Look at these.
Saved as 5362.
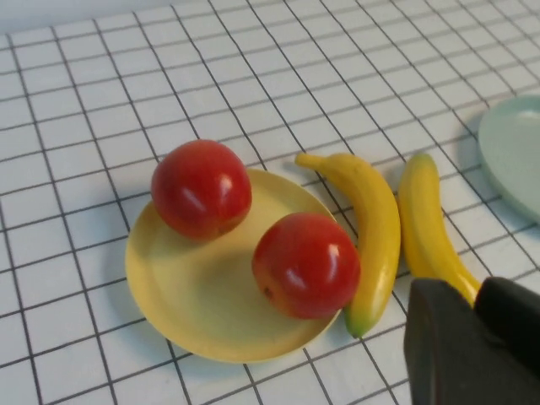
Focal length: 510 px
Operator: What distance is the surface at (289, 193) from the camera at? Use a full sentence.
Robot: The camera is separated from the surface at (289, 193) by 47.7 cm.
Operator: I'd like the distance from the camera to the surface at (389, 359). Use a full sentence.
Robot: In this image, the depth of the surface at (389, 359) is roughly 41.1 cm.
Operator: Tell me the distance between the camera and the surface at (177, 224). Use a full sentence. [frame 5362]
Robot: The camera is separated from the surface at (177, 224) by 40.8 cm.
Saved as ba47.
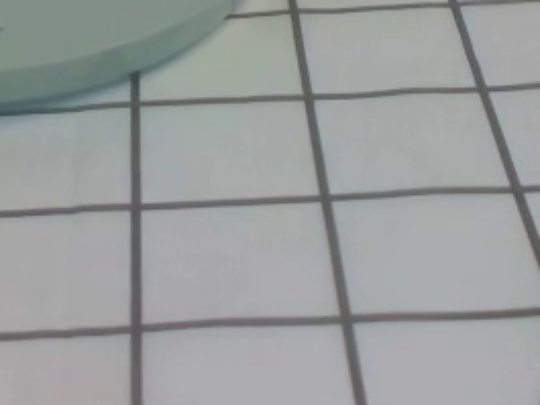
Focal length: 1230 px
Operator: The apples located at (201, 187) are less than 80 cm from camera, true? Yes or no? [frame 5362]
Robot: Yes.
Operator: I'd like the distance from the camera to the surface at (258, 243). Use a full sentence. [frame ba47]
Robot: The surface at (258, 243) is at a depth of 32.1 cm.
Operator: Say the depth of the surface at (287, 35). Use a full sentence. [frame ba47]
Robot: The surface at (287, 35) has a depth from the camera of 38.2 cm.
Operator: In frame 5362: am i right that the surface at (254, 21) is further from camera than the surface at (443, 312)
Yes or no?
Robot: Yes.
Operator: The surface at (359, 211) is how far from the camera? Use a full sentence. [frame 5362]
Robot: The photo places the surface at (359, 211) at a depth of 46.3 cm.
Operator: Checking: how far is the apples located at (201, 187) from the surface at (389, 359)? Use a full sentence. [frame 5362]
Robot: The surface at (389, 359) lies at a distance from the apples located at (201, 187) of about 20.3 cm.
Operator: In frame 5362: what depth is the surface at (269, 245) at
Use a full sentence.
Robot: The z-distance from the camera to the surface at (269, 245) is 38.0 cm.
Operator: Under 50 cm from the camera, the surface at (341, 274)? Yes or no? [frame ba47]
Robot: Yes.
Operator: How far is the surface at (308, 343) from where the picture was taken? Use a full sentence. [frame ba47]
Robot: The surface at (308, 343) has a depth from the camera of 29.9 cm.
